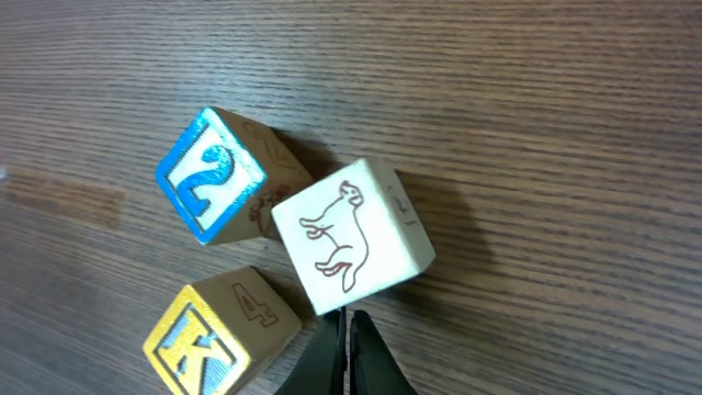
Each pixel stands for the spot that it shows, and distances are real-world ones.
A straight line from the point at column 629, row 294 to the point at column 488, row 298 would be three centimetres long.
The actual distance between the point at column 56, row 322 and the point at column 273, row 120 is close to fourteen centimetres.
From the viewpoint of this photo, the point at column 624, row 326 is nine centimetres away.
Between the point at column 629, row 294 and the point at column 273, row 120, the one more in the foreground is the point at column 629, row 294.
